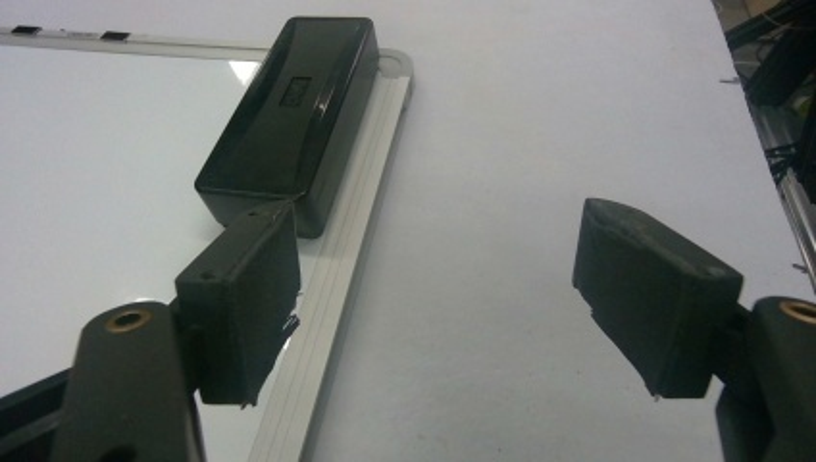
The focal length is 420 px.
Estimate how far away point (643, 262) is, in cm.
7.9
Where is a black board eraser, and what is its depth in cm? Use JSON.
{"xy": [280, 156], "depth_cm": 17.2}
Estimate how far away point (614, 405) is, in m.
0.15
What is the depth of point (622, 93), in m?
0.24
